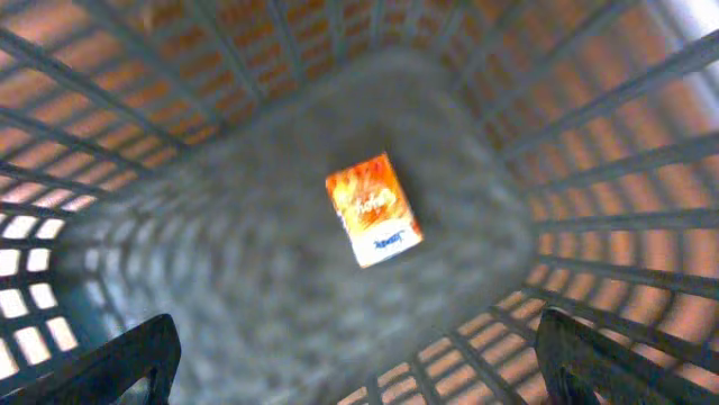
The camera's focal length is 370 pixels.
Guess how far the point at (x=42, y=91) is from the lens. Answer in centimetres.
17.6 centimetres
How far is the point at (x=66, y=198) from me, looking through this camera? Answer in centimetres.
26.2 centimetres
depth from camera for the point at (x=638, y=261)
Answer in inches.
7.9 inches
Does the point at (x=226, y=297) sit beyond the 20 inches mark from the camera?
no
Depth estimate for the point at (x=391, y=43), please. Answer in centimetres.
29.8 centimetres
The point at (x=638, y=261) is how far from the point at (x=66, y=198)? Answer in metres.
0.375 metres
